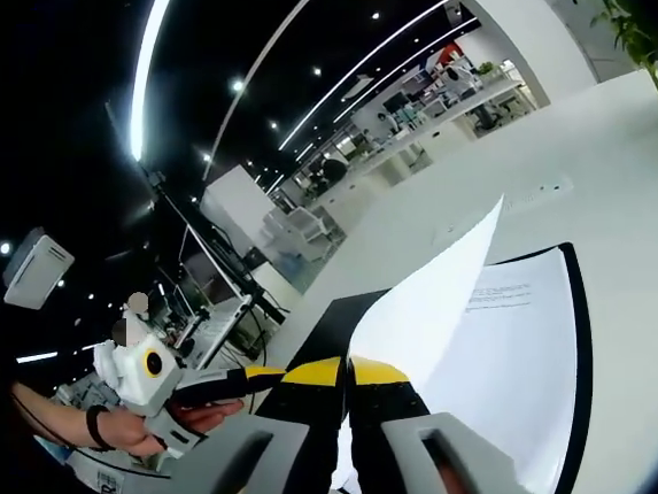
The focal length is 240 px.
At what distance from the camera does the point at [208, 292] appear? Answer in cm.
The depth is 75.4 centimeters.
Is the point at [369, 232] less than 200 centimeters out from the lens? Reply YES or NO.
YES
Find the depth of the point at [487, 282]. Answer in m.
Looks like 0.250 meters.
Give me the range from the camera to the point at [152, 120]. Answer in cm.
About 223.2 centimeters from the camera.
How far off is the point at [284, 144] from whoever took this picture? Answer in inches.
The depth is 206.5 inches.
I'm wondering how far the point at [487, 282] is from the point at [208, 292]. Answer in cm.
80.0 centimeters or so.
